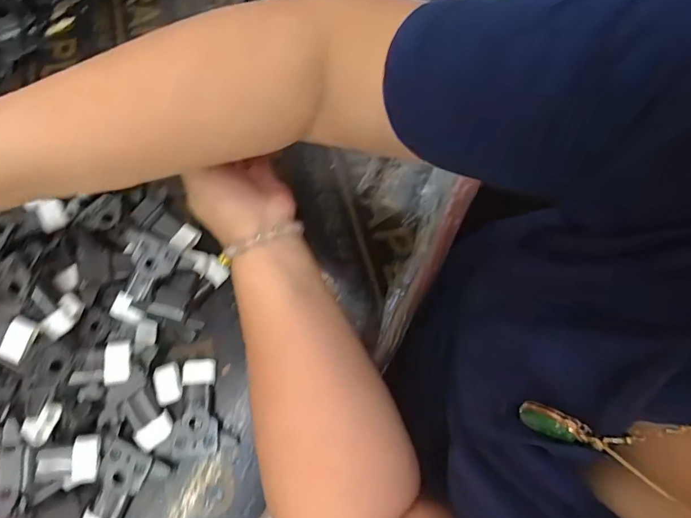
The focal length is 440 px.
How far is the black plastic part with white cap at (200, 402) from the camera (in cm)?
34.1
